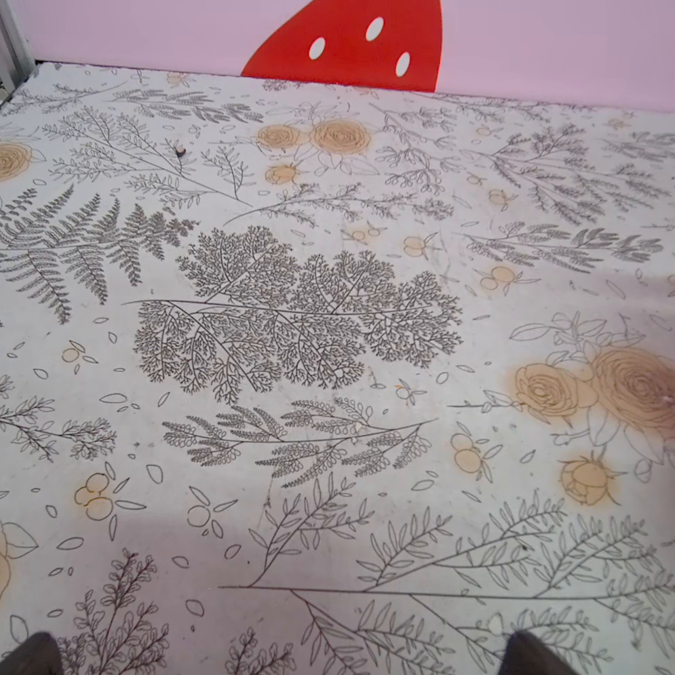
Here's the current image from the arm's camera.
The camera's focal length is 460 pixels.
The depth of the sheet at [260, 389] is 18.6 cm.
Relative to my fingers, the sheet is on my left.
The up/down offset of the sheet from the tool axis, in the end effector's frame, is 0.5 cm up.
